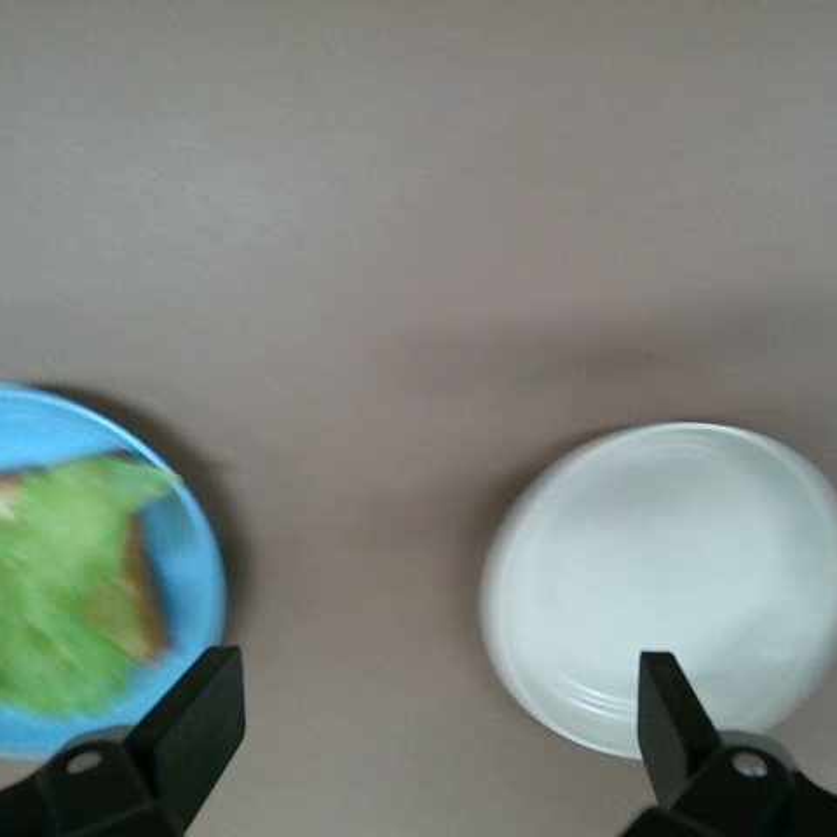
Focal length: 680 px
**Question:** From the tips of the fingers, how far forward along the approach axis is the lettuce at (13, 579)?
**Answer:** Something like 14.3 centimetres.

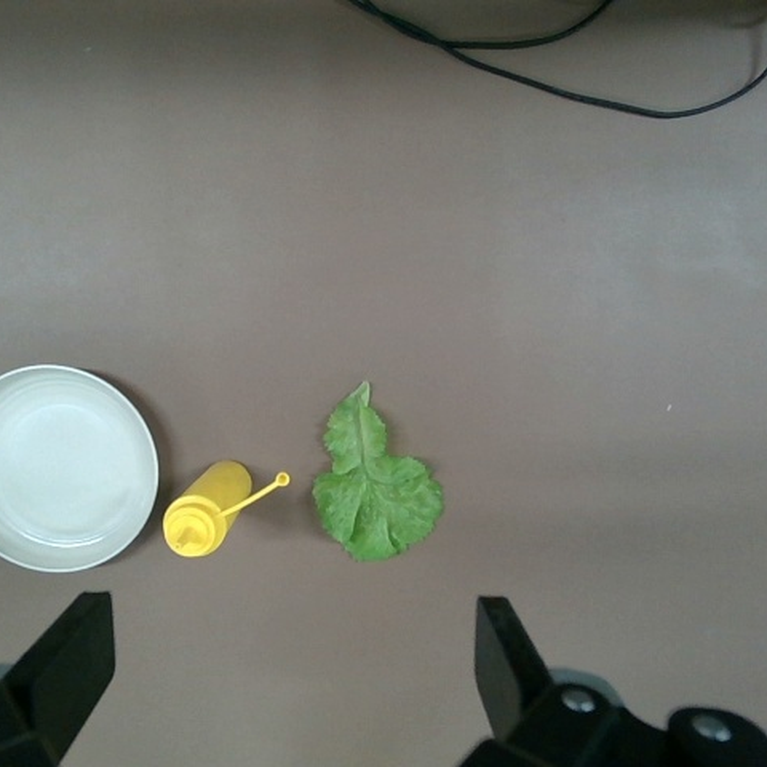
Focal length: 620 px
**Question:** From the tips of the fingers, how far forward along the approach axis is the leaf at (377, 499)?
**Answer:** Something like 42.0 centimetres.

